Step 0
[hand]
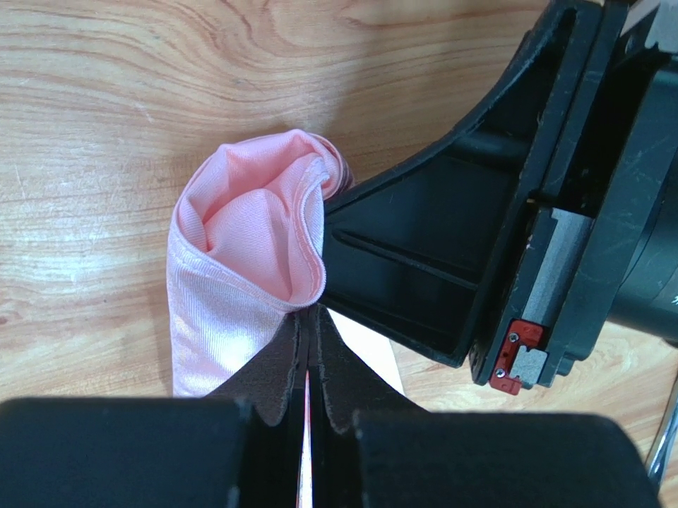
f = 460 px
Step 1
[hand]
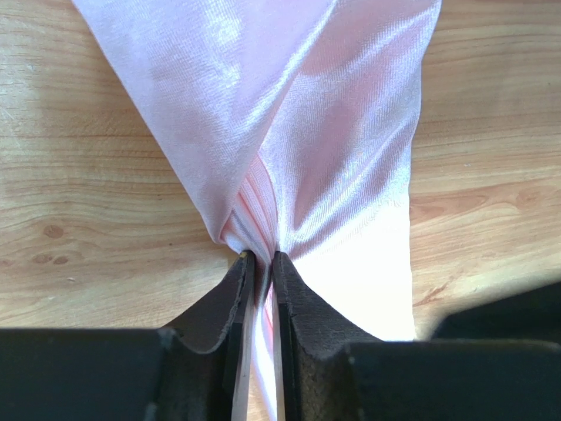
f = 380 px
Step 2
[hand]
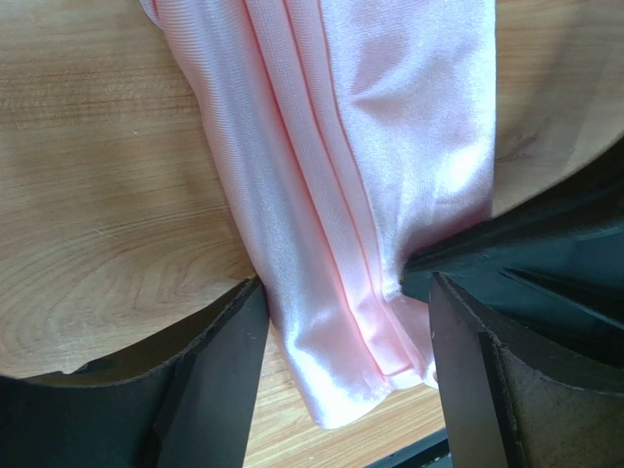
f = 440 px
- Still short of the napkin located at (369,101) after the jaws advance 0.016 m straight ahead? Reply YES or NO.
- YES
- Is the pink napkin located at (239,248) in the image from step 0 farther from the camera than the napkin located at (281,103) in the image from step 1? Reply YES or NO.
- YES
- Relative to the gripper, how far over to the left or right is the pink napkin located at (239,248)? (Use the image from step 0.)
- Left by 0.023 m
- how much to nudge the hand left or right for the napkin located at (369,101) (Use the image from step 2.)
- Right by 0.006 m
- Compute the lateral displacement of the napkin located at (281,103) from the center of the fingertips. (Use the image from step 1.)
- Right by 0.006 m
